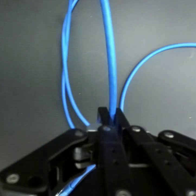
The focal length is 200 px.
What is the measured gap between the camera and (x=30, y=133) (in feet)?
1.141

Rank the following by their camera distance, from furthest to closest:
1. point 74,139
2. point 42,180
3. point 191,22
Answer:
point 191,22 > point 74,139 > point 42,180

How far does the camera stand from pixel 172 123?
0.342 m

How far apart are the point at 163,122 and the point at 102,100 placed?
106 millimetres

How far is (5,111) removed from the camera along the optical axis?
34.6 centimetres

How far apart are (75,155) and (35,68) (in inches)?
10.13

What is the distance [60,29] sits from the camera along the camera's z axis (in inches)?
13.22

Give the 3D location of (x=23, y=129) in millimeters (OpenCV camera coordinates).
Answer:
(-134, 56, 348)

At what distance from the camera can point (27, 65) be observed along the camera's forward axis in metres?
0.340

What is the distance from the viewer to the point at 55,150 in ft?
0.335

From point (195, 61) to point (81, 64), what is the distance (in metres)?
0.179

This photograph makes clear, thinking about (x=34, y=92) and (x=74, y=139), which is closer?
(x=74, y=139)

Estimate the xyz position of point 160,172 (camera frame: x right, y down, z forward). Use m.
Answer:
(0.026, 0.031, 0.087)

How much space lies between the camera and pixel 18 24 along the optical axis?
337 mm

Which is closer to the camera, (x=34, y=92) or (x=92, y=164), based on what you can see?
(x=92, y=164)

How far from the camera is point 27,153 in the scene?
1.150 ft

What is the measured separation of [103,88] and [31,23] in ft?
0.550
